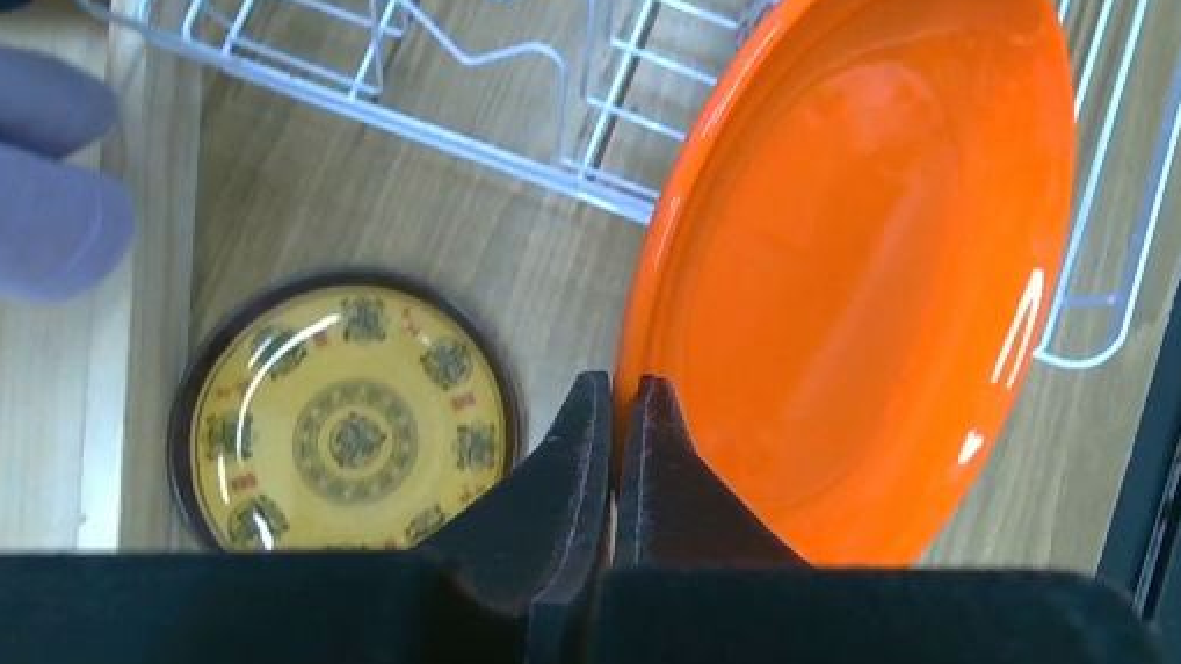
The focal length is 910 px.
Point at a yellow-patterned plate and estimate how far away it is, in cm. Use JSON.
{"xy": [344, 416], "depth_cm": 40.8}
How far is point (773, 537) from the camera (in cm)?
8.2
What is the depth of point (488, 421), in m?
0.409
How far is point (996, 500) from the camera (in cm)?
42.7
